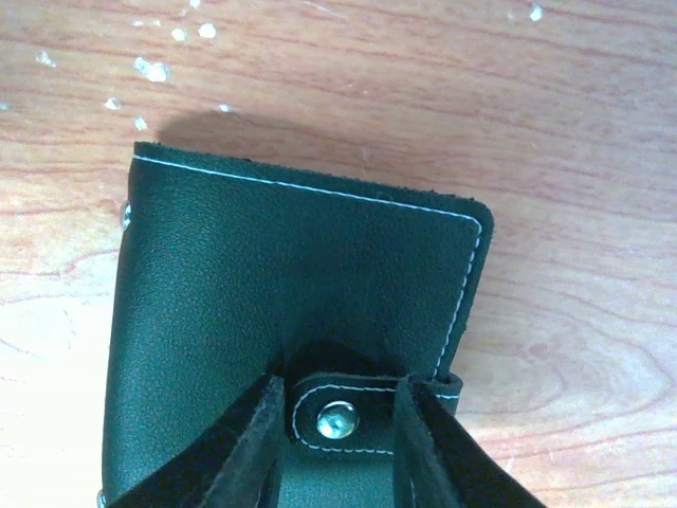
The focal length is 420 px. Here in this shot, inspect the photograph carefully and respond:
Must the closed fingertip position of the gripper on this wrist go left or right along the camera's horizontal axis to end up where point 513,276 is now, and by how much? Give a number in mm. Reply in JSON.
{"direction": "right", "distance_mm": 43}

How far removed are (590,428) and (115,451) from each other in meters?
0.121

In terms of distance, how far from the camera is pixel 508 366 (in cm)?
10.9

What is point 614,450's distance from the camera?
11.4 centimetres

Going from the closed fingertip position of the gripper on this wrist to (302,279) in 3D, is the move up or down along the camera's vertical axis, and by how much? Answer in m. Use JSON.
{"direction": "up", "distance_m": 0.027}

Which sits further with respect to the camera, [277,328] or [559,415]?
[559,415]

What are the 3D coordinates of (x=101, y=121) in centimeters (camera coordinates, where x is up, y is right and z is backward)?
(3.1, -5.6, -9.6)

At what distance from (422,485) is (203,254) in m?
0.057

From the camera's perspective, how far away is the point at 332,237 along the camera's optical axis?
8.4cm

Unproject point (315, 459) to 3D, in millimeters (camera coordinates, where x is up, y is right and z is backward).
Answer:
(-45, -5, -89)

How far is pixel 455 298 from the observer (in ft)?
0.286

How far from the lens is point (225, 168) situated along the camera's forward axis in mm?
80

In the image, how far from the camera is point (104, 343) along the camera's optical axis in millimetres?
107

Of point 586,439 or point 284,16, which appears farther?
point 586,439

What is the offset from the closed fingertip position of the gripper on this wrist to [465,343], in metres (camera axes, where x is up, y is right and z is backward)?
(0.009, 0.032, -0.012)

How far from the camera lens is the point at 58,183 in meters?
0.099

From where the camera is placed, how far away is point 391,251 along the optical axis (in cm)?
8.5

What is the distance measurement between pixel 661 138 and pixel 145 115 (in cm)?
12.2

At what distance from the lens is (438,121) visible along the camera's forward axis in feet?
0.317

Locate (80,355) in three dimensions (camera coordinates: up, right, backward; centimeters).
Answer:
(-2.7, -6.7, -10.7)

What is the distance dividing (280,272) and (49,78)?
71 mm

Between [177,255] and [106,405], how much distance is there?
4.1 centimetres

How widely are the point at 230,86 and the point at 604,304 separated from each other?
10.8 centimetres

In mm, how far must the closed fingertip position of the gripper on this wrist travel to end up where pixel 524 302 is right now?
51
